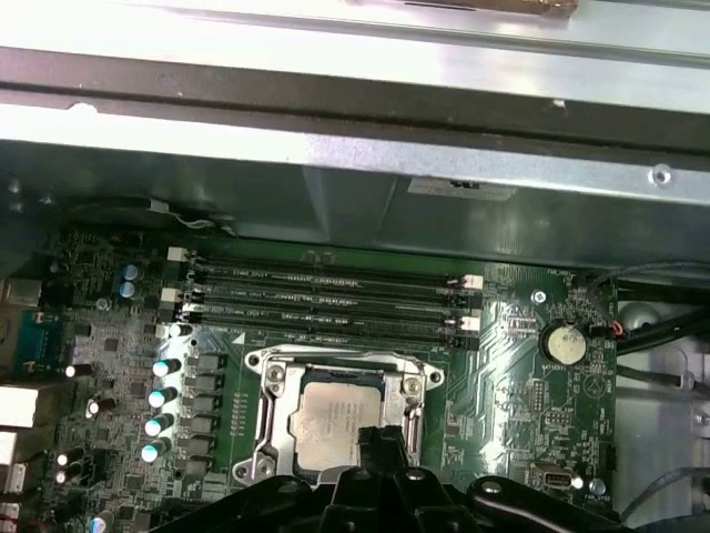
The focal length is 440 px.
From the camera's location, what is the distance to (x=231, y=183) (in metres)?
0.154

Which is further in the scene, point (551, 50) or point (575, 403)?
point (551, 50)

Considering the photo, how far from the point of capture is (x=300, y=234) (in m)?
0.222

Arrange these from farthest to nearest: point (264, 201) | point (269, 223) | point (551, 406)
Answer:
point (551, 406) → point (269, 223) → point (264, 201)

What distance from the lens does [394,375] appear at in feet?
0.734

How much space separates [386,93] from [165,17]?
25.4cm

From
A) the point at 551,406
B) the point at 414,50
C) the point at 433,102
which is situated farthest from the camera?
the point at 414,50

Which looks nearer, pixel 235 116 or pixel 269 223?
pixel 235 116

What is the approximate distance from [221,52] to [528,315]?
23.9cm

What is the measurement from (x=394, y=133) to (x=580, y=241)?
0.423 feet

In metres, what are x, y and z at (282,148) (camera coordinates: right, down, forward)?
(-0.014, -0.024, 0.086)

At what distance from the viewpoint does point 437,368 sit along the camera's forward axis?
230 millimetres

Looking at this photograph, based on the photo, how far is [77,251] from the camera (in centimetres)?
23.4

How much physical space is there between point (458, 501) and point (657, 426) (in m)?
0.200

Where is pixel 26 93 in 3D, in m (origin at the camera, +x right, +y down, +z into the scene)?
(-0.065, -0.036, 0.087)

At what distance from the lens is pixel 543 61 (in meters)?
0.276

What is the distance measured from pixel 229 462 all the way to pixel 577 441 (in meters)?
0.182

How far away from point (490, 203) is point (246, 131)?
85 millimetres

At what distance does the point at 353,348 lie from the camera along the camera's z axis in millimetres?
230

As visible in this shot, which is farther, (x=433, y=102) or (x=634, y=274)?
(x=634, y=274)

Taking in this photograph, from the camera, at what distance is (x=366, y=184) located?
13.3 cm

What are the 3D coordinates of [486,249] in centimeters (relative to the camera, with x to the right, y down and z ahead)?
(6.3, -1.1, 20.8)

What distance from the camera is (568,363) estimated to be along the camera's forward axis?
227 millimetres
